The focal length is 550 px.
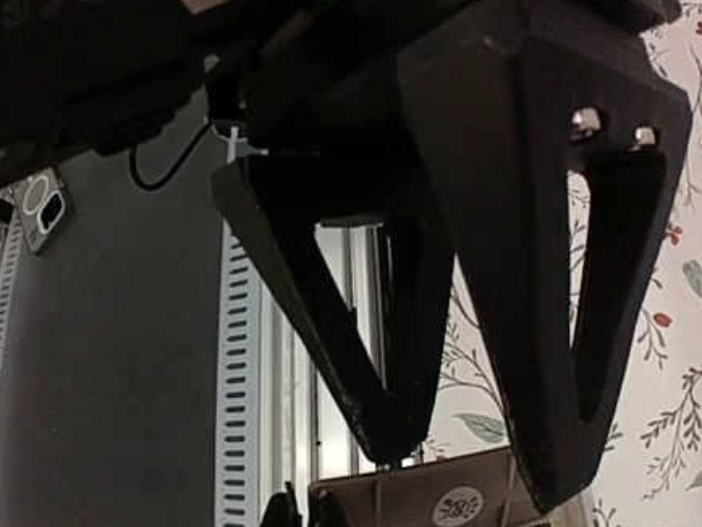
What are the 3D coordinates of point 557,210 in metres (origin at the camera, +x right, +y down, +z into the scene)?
(0.028, -0.007, 0.072)

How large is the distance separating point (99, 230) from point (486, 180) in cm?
54.2

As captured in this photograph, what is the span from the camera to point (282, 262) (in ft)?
0.385

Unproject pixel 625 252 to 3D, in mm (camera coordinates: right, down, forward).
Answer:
(52, -1, 96)

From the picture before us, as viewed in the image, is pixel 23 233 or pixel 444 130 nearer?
pixel 444 130

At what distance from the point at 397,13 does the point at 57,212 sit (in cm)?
59.8

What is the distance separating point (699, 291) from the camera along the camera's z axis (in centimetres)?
28.5

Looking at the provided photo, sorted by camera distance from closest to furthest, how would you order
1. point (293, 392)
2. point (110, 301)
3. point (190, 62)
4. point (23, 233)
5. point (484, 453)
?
point (190, 62) < point (484, 453) < point (293, 392) < point (110, 301) < point (23, 233)

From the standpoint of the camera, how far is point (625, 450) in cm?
27.8

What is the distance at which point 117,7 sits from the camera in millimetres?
57

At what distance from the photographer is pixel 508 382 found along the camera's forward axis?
0.083m

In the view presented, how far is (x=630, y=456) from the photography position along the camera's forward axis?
27.5 centimetres

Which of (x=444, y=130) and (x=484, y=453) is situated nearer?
(x=444, y=130)

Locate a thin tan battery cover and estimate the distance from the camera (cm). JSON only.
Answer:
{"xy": [473, 506], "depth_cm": 10.9}

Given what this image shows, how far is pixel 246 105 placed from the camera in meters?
0.111

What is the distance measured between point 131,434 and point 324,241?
0.232m

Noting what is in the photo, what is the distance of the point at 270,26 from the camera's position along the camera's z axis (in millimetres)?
99

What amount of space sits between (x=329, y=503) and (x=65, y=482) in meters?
0.475
